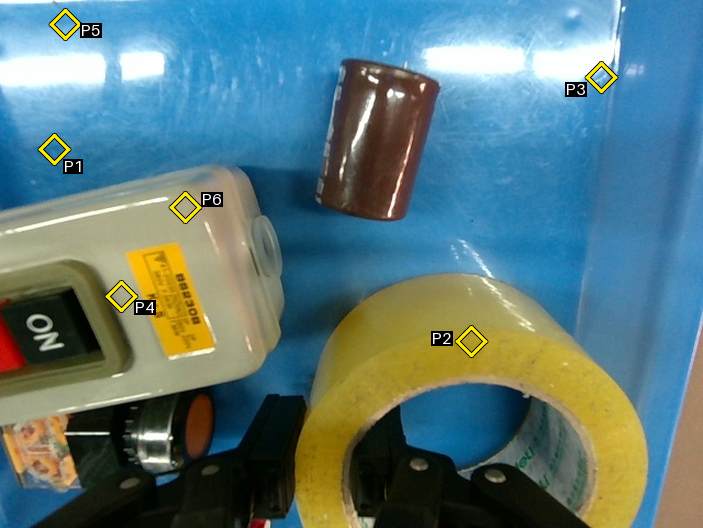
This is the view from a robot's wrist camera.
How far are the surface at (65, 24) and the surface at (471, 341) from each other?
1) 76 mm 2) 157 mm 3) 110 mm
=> 2
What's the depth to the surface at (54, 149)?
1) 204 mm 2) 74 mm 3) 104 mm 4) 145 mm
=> 4
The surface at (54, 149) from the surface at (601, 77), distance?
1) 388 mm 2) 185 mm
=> 2
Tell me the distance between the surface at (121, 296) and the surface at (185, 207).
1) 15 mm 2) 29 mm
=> 2
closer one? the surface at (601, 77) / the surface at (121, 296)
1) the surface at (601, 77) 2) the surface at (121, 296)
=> 2
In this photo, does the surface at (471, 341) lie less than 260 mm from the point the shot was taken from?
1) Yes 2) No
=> 1
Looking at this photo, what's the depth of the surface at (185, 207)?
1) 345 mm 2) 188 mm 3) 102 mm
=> 3
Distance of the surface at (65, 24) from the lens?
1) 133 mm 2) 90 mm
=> 1
